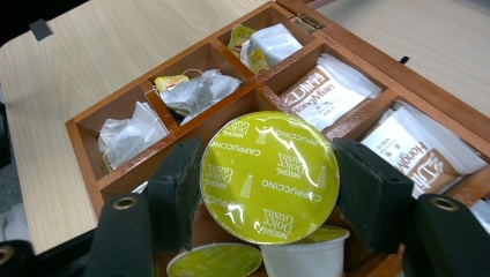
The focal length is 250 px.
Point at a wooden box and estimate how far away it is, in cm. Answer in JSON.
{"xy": [324, 37], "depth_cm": 18.4}
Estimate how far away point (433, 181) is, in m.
0.137
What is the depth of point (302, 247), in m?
0.120
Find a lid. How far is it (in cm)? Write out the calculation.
Pixel: (269, 169)
Opposite edges: (200, 177), (338, 177)
Size in the image = 338 − 200 = 138 px
Actual size ≈ 4.5 cm
Depth = focal length × actual size / size in the image = 250 × 4.5 / 138 = 8.2 cm
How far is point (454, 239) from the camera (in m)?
0.051
